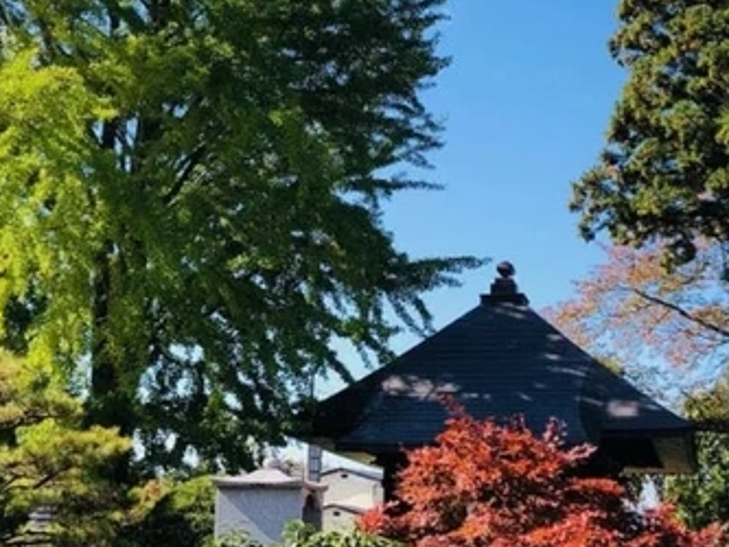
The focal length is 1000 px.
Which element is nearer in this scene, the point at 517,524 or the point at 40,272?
the point at 517,524

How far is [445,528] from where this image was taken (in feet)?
22.4

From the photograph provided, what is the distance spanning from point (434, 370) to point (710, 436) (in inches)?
605

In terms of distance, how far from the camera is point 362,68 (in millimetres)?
12839

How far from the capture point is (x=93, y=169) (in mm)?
9963

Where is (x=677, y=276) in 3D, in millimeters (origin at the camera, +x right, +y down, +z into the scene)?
(6846, 57, 22045)

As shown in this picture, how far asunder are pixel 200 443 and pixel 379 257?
3080 millimetres

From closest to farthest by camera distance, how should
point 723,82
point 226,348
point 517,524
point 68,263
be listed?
1. point 517,524
2. point 68,263
3. point 226,348
4. point 723,82

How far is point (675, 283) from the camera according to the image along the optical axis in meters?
22.1

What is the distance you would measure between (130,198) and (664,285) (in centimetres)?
1516

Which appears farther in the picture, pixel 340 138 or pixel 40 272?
pixel 340 138

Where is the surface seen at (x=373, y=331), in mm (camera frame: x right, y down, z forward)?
(105, 716, 12468)

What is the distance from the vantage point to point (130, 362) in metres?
10.6

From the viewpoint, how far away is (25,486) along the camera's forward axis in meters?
7.15

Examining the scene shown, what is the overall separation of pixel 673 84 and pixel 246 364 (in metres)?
12.6

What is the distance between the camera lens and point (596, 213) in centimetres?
2132

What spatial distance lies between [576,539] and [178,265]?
5.37 m

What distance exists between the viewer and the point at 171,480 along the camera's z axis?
11.3m

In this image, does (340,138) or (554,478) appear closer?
(554,478)

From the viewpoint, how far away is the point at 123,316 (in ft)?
33.6

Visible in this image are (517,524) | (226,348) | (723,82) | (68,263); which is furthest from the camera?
(723,82)

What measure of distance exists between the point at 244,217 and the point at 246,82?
1504mm

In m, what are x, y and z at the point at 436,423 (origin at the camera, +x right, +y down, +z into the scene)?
(0.78, 1.61, 10.88)
